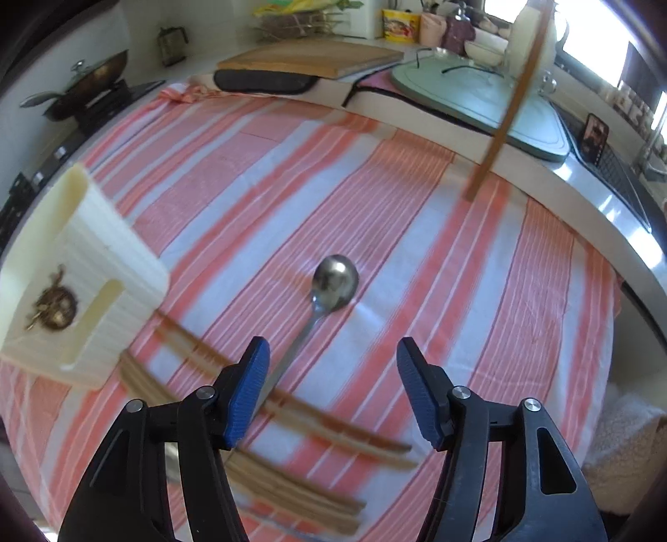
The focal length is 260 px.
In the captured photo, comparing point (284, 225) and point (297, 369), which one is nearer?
point (297, 369)

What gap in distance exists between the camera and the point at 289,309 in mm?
196

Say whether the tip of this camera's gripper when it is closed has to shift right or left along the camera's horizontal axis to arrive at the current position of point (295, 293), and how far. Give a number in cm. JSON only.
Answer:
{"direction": "left", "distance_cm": 2.8}

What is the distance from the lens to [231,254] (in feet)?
0.722

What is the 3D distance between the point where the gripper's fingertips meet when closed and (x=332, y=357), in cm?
5.3

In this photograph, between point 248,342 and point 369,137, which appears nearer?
point 248,342

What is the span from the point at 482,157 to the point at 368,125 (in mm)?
151

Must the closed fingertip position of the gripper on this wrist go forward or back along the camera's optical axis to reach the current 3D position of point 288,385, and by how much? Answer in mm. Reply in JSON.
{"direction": "forward", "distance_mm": 38}

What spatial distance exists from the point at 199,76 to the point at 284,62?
26.9 centimetres

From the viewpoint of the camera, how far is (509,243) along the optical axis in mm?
217

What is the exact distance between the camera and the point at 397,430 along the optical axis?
0.151 m

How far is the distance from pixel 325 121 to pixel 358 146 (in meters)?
0.076

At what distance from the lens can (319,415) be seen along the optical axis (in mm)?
158

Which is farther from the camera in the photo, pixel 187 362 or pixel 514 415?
pixel 187 362

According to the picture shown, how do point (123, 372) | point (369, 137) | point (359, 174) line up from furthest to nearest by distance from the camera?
point (369, 137)
point (359, 174)
point (123, 372)

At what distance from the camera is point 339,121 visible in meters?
0.309

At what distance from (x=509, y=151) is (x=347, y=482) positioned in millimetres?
344

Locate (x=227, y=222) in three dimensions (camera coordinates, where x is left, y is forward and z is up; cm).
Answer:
(10.2, 23.8, 5.4)

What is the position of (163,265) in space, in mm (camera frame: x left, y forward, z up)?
(164, 214, 10)

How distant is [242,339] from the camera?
0.185 metres

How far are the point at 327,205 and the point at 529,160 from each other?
237 millimetres

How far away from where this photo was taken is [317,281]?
188mm

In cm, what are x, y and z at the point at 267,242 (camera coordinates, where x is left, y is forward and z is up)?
(5.7, 22.5, 3.1)

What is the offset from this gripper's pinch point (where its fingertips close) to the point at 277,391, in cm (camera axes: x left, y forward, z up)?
(3.7, 3.5, -4.7)

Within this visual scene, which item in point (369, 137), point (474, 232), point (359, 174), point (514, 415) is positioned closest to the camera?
point (514, 415)

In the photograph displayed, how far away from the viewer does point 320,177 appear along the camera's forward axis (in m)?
0.260

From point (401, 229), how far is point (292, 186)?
118mm
